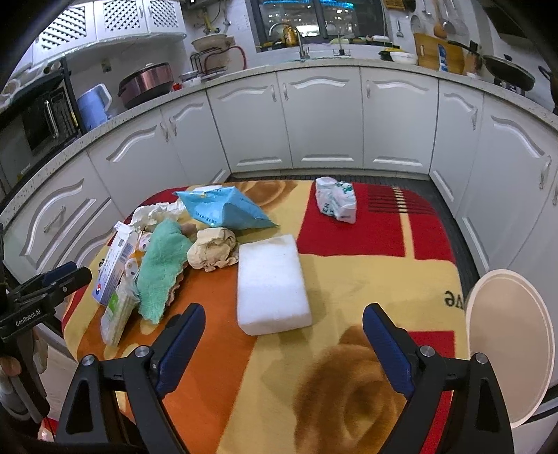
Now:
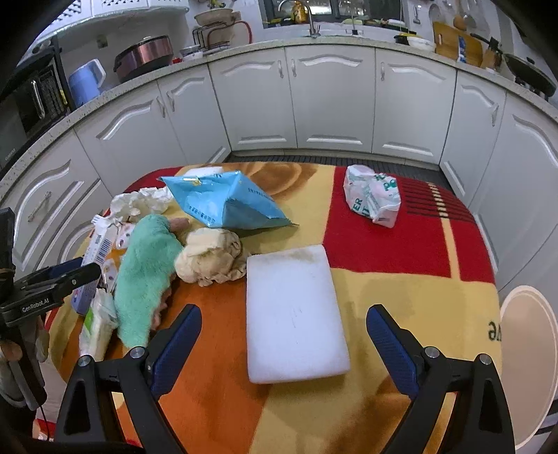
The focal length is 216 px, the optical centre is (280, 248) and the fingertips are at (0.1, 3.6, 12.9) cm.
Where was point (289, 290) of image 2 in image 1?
[267, 264]
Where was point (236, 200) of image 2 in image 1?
[231, 204]
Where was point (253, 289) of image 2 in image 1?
[242, 267]
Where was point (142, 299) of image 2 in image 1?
[161, 280]
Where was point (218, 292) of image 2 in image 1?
[218, 275]
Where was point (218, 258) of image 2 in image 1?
[219, 248]
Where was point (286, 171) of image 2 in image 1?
[273, 187]
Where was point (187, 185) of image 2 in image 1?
[195, 197]
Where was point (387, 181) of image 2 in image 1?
[345, 186]
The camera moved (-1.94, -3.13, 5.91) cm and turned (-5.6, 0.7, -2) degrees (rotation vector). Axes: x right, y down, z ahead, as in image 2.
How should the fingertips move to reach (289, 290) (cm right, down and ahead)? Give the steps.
Same point in image 1: (267, 264)
Lens distortion: small
With the camera's turn undone = (267, 264) rotated by (5.6, -0.7, 2) degrees = (264, 242)
Parallax in y = 242 - 290 = -48 px
Pixels from centre = 242 - 248 = -6 px
Depth = (focal length · move down - pixels from centre · move ahead) / parallax = (216 · (-3.13) - (-6) · 5.91) / (-48) = (-676.08 - (-35.46)) / (-48) = -640.62 / (-48) = 13.3 cm
Right of the camera = (x - centre x) · depth / focal length = (289 - 280) · 13.3 / 216 = 0.6 cm
Down from the camera = (y - centre y) · depth / focal length = (290 - 248) · 13.3 / 216 = 2.6 cm
From the fingertips = (right, down, depth) - fingertips = (0.6, 2.6, 13.3) - (0.1, 3.6, 12.9) = (0.5, -1.0, 0.4) cm
If I closed now, would that point be between the fingertips? maybe
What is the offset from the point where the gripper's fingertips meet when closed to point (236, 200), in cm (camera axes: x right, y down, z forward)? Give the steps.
Same point in image 1: (231, 204)
Lens distortion: small
With the camera's turn undone = (231, 204) rotated by (5.6, -0.7, 2) degrees = (229, 180)
Parallax in y = 180 - 200 = -20 px
Pixels from centre = 180 - 248 = -68 px
Depth = (focal length · move down - pixels from centre · move ahead) / parallax = (216 · (-3.13) - (-68) · 5.91) / (-20) = (-676.08 - (-401.88)) / (-20) = -274.2 / (-20) = 13.7 cm
Right of the camera = (x - centre x) · depth / focal length = (236 - 280) · 13.7 / 216 = -2.8 cm
Down from the camera = (y - centre y) · depth / focal length = (200 - 248) · 13.7 / 216 = -3.0 cm
From the fingertips = (right, down, depth) - fingertips = (-2.8, -3.0, 13.7) - (0.1, 3.6, 12.9) = (-2.9, -6.6, 0.8) cm
If I closed now, would that point be between the fingertips? no
